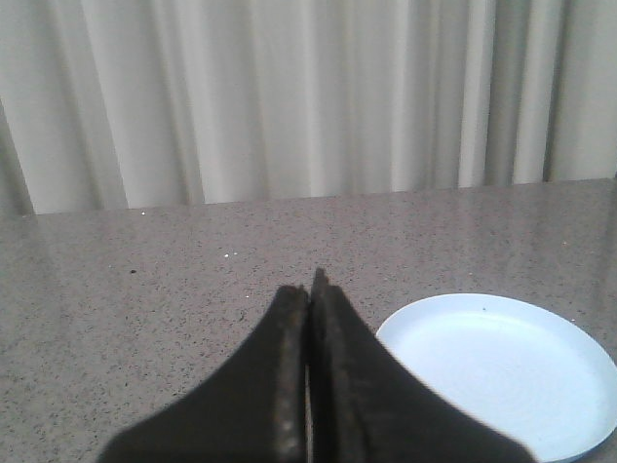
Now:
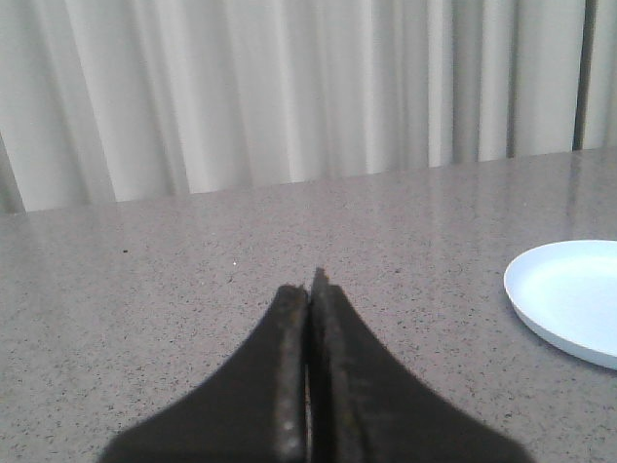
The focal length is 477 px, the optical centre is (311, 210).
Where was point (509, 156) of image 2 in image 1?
[546, 180]
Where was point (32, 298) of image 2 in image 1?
[33, 323]
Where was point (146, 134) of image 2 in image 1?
[161, 139]
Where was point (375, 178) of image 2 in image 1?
[400, 197]
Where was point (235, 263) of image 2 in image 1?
[248, 294]
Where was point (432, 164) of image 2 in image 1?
[462, 184]
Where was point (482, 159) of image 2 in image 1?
[516, 181]
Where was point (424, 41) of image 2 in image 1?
[461, 53]
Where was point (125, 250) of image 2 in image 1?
[133, 269]
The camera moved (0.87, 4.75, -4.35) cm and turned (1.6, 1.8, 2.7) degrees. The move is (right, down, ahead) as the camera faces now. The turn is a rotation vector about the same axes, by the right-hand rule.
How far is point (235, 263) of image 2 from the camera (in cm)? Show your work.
Same point in image 1: (248, 294)
Lens distortion: small
Without the rotation = (248, 294) rotated by (-1.6, -1.8, -2.7) degrees = (237, 311)
Parallax in y = 311 - 263 = 48 px
Pixels from centre = 311 - 210 = 101 px
Depth = (focal length × move down - pixels from centre × move ahead) / parallax = (477 × 4.75 - 101 × (-4.35)) / 48 = (2265.75 - (-439.35)) / 48 = 2705.1 / 48 = 56.4 cm
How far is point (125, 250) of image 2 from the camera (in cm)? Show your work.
Same point in image 1: (133, 269)
Lens distortion: small
Without the rotation = (133, 269) rotated by (-1.6, -1.8, -2.7) degrees = (118, 292)
Parallax in y = 292 - 250 = 42 px
Pixels from centre = 292 - 210 = 82 px
Depth = (focal length × move down - pixels from centre × move ahead) / parallax = (477 × 4.75 - 82 × (-4.35)) / 42 = (2265.75 - (-356.7)) / 42 = 2622.45 / 42 = 62.4 cm
